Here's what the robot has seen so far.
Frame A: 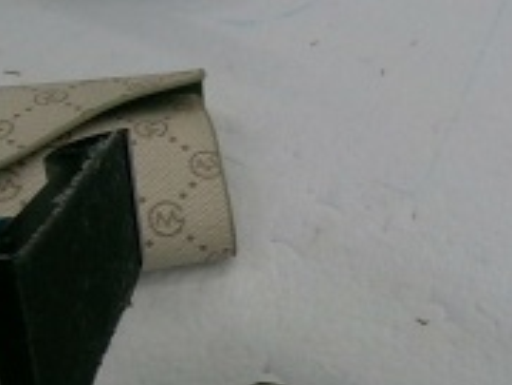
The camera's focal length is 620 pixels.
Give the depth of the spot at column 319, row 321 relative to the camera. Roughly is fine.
6 inches
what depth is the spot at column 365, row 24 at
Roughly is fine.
10 inches
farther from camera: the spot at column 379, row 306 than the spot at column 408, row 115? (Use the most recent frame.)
No
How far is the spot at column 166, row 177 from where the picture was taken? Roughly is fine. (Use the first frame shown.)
6 inches
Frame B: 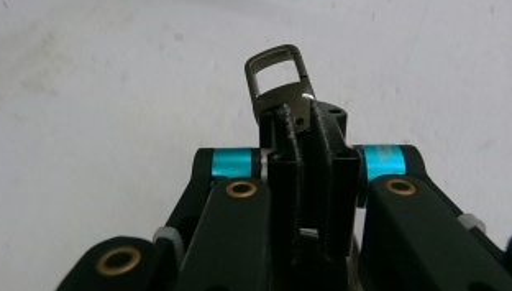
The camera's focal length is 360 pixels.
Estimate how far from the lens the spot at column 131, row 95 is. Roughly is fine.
8 inches
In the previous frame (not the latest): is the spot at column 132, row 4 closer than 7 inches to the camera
No
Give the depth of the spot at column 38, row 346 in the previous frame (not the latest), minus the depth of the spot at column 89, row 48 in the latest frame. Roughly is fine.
-6 inches
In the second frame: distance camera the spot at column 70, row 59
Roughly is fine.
9 inches
